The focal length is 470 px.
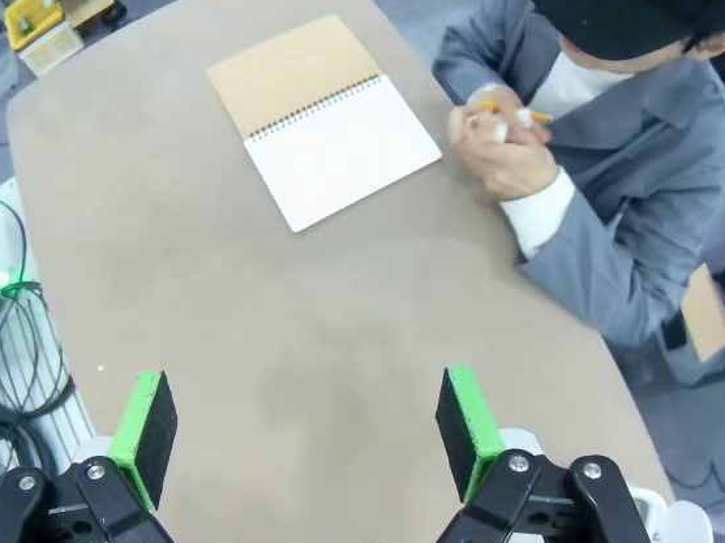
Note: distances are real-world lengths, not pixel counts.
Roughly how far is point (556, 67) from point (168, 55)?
1.763ft

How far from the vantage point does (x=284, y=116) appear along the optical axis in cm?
58.3

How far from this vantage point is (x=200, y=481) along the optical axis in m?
0.48

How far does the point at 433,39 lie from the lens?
1.67 m

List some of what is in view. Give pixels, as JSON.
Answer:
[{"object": "pencil", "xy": [489, 107]}]

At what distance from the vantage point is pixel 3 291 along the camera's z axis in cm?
63.0

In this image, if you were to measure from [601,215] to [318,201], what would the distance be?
361 millimetres

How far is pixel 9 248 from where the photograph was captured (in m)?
0.64

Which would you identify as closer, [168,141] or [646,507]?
[646,507]

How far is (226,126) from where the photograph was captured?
58.0cm

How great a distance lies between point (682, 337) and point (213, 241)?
113.1 cm

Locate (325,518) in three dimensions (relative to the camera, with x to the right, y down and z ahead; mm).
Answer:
(-39, 273, 473)

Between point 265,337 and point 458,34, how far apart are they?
0.52 metres

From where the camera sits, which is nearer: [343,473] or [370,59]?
[343,473]

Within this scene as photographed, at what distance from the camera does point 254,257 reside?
540mm

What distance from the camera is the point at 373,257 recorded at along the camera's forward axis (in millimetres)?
545

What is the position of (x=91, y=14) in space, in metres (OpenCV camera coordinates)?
(-1.105, -1.059, 1.522)

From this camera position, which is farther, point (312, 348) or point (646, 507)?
point (312, 348)
